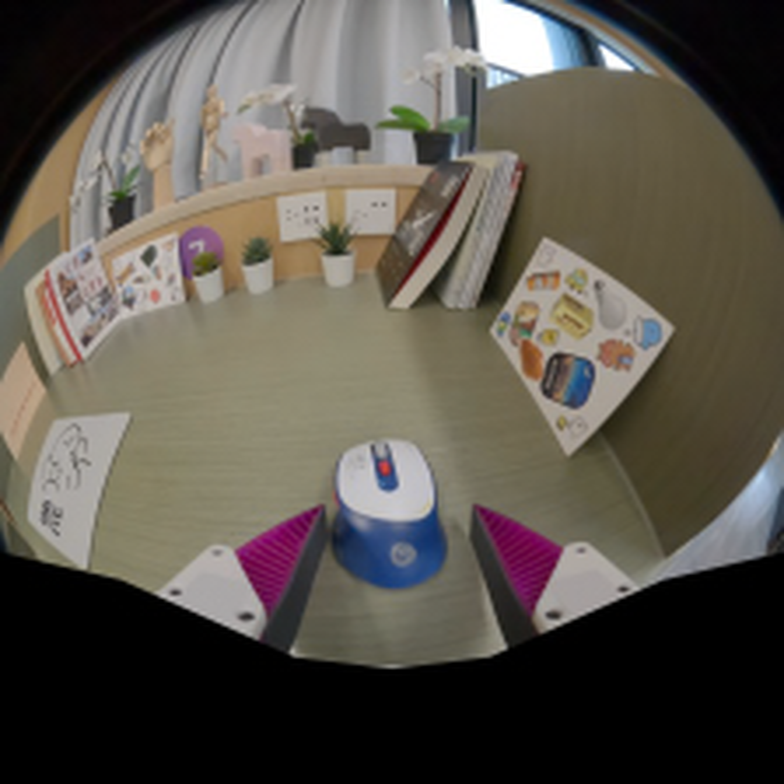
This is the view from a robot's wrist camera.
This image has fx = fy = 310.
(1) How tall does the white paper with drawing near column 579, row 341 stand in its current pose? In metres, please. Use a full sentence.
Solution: As it sits, the white paper with drawing near column 579, row 341 is 0.131 m tall.
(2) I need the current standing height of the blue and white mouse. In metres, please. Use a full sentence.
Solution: As it sits, the blue and white mouse is 0.042 m tall.
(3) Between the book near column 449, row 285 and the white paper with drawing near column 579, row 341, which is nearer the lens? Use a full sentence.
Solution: In the depth comparison of the white paper with drawing near column 579, row 341 and the book near column 449, row 285, the closer one is the white paper with drawing.
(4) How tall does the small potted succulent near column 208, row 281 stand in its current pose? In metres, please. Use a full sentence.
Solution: In this pose, the height of the small potted succulent near column 208, row 281 is 0.087 m.
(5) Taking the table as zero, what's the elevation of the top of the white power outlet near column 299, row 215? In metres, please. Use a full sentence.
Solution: Measured up from the table, the highest point of the white power outlet near column 299, row 215 is at 0.156 m.
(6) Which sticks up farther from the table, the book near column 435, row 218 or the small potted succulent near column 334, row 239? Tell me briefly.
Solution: The one that's taller is the book.
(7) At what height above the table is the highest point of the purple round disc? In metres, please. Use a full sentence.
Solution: Measured up from the table, the highest point of the purple round disc is at 0.135 m.
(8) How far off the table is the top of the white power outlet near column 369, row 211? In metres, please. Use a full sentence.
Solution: Measured up from the table, the highest point of the white power outlet near column 369, row 211 is at 0.154 m.
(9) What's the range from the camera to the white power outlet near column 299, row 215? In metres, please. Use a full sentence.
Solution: Looking through the camera, the white power outlet near column 299, row 215 is about 0.456 m away.
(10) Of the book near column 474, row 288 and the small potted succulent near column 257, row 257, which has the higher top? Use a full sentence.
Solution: Of the book near column 474, row 288 and the small potted succulent near column 257, row 257, the book is taller.
